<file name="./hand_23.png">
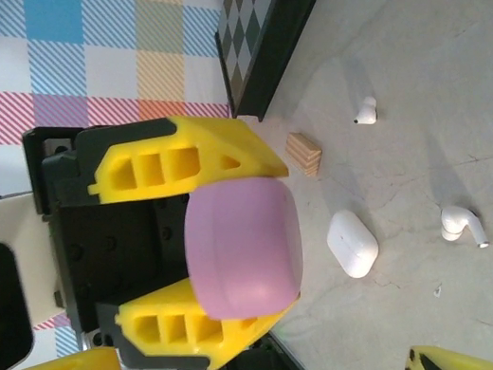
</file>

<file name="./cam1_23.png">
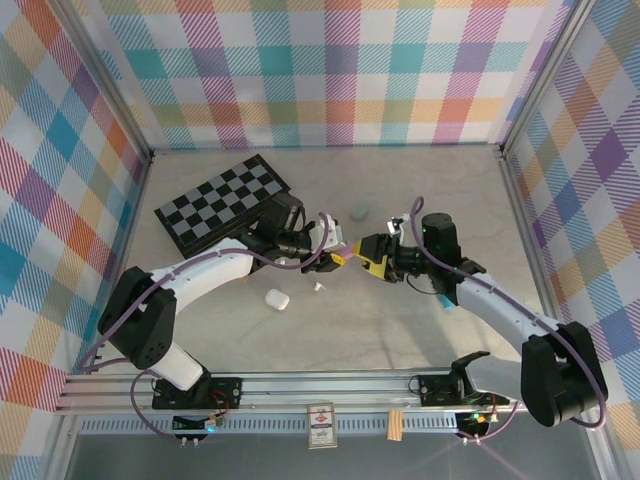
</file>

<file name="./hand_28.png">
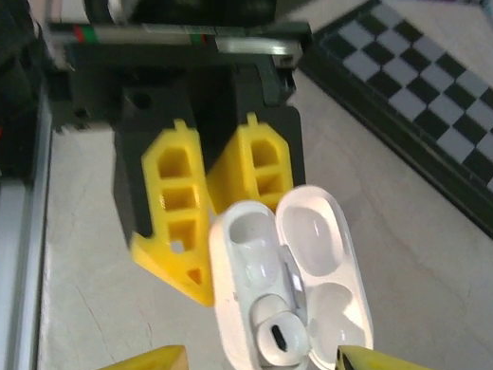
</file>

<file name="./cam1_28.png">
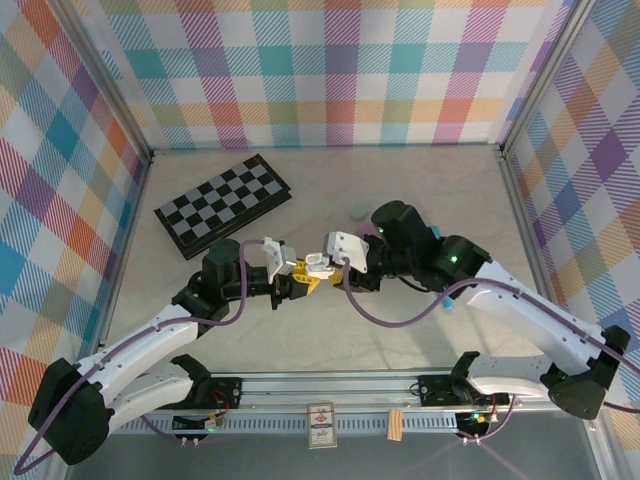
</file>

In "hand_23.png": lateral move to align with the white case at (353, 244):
8.0 centimeters to the right.
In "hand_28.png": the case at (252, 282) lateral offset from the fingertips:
0.3 centimeters to the left.
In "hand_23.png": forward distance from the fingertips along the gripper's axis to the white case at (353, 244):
20.9 centimeters.
